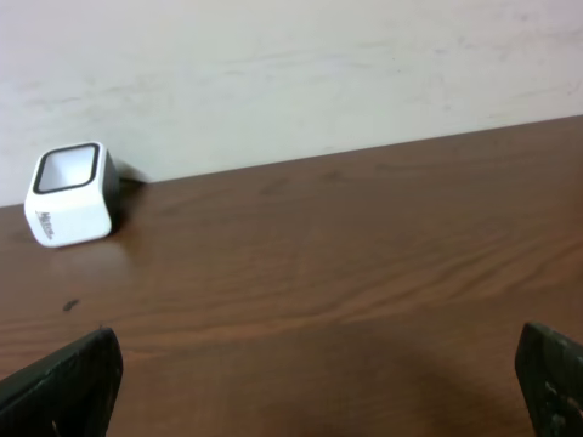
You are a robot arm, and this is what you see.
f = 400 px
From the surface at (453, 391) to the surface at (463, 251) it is 15.5 cm.
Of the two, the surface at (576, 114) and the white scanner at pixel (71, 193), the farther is the surface at (576, 114).
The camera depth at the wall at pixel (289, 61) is 53.5 cm.
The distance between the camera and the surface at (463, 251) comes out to 37.0 cm.
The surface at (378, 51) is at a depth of 53.5 cm.
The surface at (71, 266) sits 44.7 cm from the camera.
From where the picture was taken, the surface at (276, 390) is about 27.4 cm away.
